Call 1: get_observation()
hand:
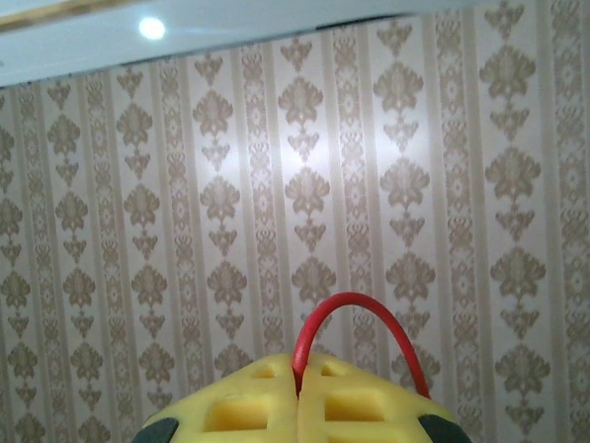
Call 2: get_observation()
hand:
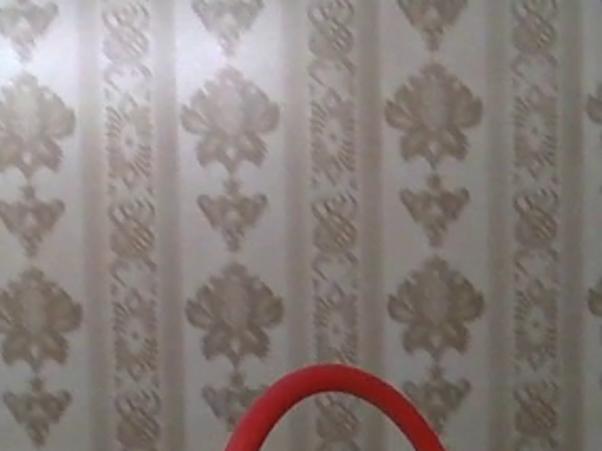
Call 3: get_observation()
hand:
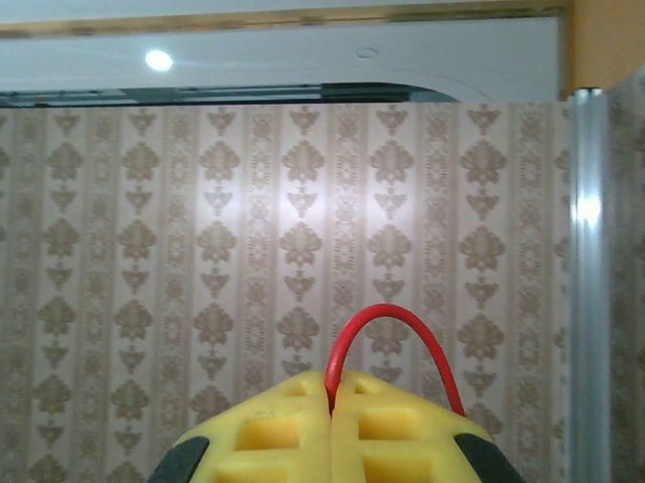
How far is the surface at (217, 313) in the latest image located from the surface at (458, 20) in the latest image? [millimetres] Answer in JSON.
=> {"answer_mm": 2247}
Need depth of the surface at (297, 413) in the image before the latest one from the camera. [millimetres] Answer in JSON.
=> {"answer_mm": 588}
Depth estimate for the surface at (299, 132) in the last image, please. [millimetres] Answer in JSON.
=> {"answer_mm": 641}
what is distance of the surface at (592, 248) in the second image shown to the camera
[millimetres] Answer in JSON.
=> {"answer_mm": 605}
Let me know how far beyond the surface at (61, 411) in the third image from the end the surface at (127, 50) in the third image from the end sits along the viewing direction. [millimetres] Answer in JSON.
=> {"answer_mm": 2086}
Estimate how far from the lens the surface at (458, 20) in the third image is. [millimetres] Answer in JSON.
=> {"answer_mm": 2183}
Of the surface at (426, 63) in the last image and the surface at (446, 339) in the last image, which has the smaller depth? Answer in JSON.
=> {"answer": "surface at (446, 339) in the last image"}
